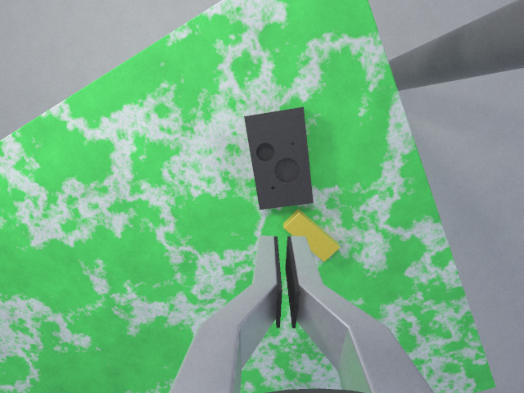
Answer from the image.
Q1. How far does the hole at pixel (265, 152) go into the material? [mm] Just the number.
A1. 13

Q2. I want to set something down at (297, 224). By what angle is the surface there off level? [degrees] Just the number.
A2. 0

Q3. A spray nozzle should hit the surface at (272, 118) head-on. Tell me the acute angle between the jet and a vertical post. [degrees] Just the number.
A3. 0

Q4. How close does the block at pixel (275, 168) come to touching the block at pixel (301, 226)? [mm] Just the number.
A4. 14

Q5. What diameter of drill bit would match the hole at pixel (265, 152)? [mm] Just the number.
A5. 25

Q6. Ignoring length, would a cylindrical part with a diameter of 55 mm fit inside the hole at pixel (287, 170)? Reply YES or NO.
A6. NO

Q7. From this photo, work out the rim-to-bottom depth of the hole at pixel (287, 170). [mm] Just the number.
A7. 7

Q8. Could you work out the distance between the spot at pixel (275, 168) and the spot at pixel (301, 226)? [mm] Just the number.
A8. 98

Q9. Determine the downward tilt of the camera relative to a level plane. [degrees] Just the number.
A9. 72

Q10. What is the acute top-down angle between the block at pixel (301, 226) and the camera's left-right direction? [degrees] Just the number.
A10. 41

